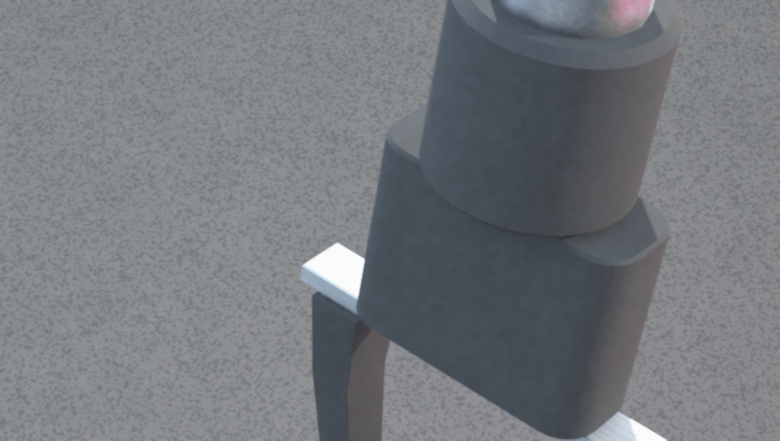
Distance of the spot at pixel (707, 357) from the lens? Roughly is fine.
around 230 cm

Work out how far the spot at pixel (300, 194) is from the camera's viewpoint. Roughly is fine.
around 249 cm

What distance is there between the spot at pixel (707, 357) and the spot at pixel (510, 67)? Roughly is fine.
around 181 cm

